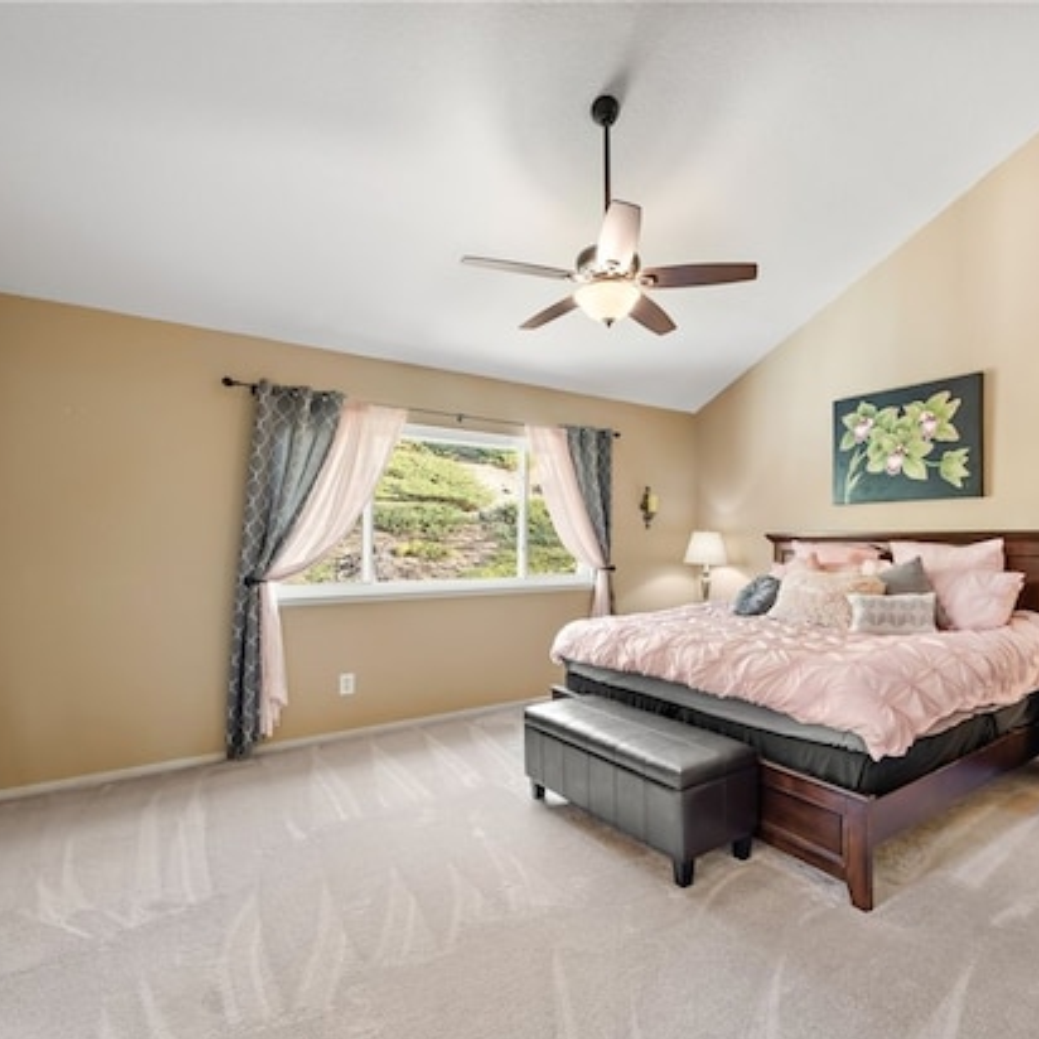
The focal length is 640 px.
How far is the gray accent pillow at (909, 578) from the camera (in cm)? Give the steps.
Opposite edges: (879, 576), (930, 576)
Actual size ~ 29.2 cm
Size in pixels = 930 - 879 = 51 px
Distance from the camera = focal length * actual size / size in pixels = 640 * 29.2 / 51 = 366.4 cm
